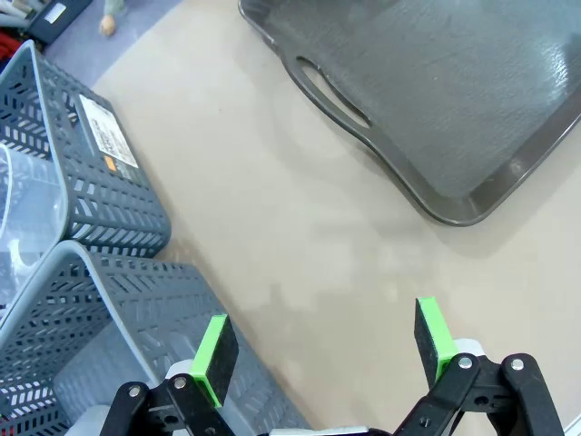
Please estimate how far the grey baskets at column 119, row 209 lies from the dark tray at column 454, row 109. Give it in m. Leave out the unit.
=> 0.263
I'm trying to tell which is farther from the camera, point column 110, row 121 or point column 351, row 416.
=> point column 110, row 121
I'd like to know which is nearer the camera: the grey baskets at column 119, row 209 or point column 167, row 77.
=> grey baskets at column 119, row 209
Tell which is farther away: the dark tray at column 454, row 109 or point column 86, row 176.
=> dark tray at column 454, row 109
Measured from the camera, is point column 84, row 183 farther than point column 279, row 200?
=> no
